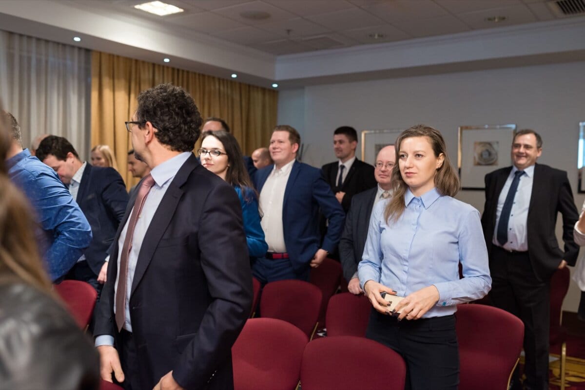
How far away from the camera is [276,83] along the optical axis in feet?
27.3

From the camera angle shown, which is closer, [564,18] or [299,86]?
[564,18]

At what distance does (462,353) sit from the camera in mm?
2617

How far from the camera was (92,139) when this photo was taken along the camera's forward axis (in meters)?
6.48

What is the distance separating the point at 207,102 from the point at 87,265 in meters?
4.55

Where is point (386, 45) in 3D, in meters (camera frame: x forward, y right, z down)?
(7.07, 1.21, -1.93)

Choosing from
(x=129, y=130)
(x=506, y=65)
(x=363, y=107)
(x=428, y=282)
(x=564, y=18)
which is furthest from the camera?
(x=363, y=107)

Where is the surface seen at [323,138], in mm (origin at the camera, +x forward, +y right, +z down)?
(8453, 478, -873)

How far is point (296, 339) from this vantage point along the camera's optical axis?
2344 mm

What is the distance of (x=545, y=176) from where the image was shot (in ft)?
13.0

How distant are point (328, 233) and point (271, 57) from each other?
456 centimetres

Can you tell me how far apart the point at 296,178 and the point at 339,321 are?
54.2 inches

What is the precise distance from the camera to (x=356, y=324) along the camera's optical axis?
9.54 feet

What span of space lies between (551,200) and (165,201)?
3196mm

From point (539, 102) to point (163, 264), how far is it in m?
6.33

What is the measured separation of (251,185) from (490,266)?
1.99 m

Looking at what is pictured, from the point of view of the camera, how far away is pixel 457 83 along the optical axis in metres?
7.32

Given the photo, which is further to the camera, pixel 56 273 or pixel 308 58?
pixel 308 58

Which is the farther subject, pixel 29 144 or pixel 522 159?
pixel 29 144

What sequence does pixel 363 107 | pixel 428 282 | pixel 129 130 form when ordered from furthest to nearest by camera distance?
1. pixel 363 107
2. pixel 428 282
3. pixel 129 130

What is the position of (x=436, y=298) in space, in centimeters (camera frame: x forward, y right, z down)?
(205, 54, 39)

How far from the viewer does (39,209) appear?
2381 mm

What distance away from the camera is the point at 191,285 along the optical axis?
1.62 metres
